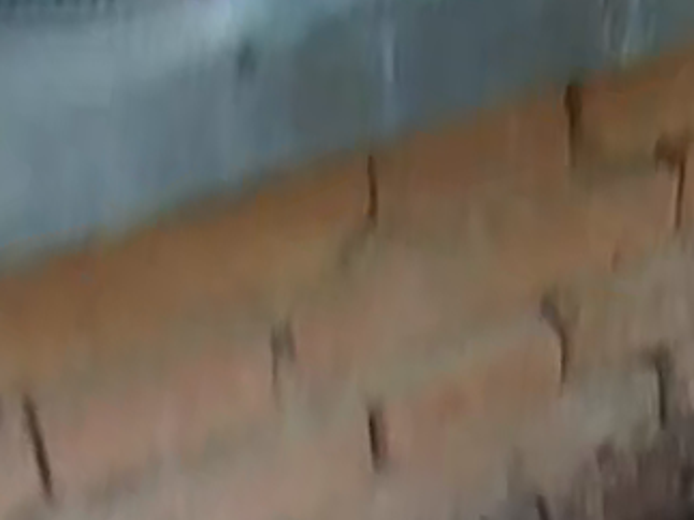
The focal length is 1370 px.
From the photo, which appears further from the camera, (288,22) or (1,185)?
(288,22)

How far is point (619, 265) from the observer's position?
2.384 feet

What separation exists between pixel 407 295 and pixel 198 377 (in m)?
0.113

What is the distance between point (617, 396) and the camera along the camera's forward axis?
775mm

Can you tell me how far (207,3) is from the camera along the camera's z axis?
0.437 metres

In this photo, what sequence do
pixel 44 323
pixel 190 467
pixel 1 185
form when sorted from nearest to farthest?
pixel 1 185 → pixel 44 323 → pixel 190 467

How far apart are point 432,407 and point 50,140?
13.97 inches

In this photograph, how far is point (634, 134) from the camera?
2.249 feet

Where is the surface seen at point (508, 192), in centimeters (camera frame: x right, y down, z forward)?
(7.7, -3.2, 65.2)

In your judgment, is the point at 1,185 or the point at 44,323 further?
the point at 44,323

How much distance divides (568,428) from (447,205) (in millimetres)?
188

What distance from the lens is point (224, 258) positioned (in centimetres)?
58.9

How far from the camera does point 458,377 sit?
0.705m

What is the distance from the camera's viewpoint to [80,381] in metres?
0.586

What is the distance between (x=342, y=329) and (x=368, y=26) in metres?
0.242

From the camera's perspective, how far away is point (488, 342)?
0.709 metres

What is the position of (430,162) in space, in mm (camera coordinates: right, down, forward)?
(38, -44, 614)

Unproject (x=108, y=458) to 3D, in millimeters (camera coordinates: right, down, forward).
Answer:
(-105, 88, 605)

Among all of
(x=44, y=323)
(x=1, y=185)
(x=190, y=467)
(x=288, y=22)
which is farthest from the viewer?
(x=190, y=467)

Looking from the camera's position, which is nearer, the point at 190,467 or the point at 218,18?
the point at 218,18

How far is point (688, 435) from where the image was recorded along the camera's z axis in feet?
2.671

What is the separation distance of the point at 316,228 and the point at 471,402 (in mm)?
161

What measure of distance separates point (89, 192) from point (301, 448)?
291 mm
